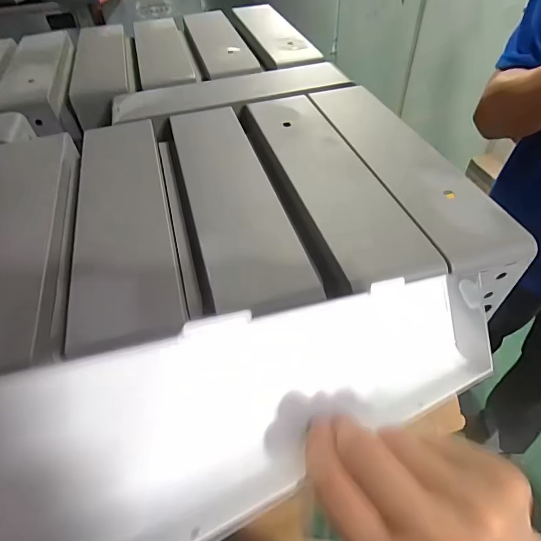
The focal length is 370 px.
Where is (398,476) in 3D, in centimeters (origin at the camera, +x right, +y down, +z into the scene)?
(5.1, 8.2, 14.8)

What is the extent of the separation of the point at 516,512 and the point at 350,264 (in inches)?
10.79

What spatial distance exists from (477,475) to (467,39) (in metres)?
2.395

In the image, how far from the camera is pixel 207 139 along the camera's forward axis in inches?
22.25

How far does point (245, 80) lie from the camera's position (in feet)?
2.442

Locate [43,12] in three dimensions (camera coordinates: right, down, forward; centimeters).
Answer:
(-110.7, -126.1, 181.1)

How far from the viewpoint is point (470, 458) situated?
6.10 inches

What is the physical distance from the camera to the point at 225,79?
0.755 metres

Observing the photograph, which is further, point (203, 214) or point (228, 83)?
point (228, 83)

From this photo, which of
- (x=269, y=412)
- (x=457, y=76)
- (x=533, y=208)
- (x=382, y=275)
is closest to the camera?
(x=269, y=412)

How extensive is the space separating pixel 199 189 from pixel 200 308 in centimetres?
17.1

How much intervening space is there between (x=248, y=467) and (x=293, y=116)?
558 mm

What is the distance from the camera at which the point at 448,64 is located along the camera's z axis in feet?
6.883

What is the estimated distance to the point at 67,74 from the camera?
0.813 metres

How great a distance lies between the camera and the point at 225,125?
59.0cm

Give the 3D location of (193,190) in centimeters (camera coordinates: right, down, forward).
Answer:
(-10.0, -10.5, 48.3)

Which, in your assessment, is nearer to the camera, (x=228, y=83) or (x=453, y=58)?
(x=228, y=83)

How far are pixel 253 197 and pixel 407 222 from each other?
0.610 ft

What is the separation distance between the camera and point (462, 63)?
200.9 cm

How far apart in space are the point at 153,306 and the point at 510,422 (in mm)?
1202

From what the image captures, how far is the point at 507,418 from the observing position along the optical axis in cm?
112.5

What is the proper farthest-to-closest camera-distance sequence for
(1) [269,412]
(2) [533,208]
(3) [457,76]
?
(3) [457,76] → (2) [533,208] → (1) [269,412]

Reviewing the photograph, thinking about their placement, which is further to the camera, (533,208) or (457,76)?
(457,76)
